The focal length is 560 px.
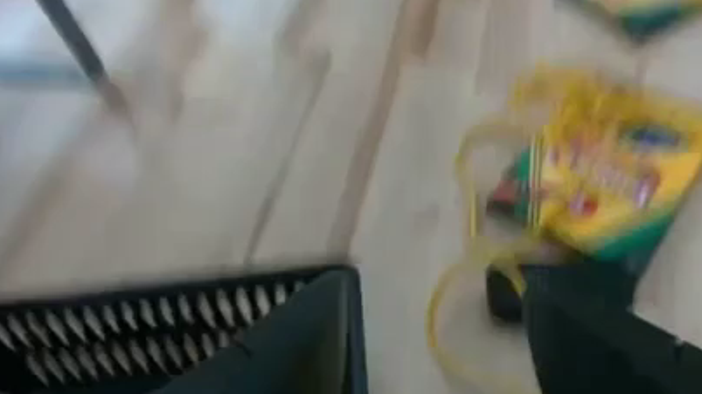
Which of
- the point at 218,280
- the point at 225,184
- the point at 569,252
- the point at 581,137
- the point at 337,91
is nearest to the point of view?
the point at 218,280

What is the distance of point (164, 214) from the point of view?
28.6cm

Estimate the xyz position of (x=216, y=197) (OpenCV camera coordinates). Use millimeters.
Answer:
(-67, 0, 288)

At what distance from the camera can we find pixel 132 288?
8.12 inches

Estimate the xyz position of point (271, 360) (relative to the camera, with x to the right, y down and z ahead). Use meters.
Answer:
(-0.010, 0.020, 0.070)

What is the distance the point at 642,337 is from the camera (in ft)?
0.245

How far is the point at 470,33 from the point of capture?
1.108 ft

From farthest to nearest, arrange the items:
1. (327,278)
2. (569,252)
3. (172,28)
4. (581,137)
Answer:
(172,28) → (581,137) → (569,252) → (327,278)

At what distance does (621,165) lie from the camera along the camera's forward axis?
0.248 metres

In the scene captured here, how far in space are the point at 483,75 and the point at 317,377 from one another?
0.873ft

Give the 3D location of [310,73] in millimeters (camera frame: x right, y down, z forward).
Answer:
(-24, -73, 337)

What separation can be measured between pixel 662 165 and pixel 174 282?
212 mm

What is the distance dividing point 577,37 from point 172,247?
253 millimetres

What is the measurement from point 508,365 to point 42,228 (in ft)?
0.770

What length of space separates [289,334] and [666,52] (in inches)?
12.19

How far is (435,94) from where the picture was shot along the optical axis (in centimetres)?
31.0

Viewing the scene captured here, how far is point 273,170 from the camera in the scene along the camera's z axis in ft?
0.959

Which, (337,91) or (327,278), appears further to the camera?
(337,91)

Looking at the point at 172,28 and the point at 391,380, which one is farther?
the point at 172,28

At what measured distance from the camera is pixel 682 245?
0.231 meters

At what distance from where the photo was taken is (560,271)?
214mm

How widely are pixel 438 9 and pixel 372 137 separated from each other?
4.64 inches

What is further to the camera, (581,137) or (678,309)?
(581,137)
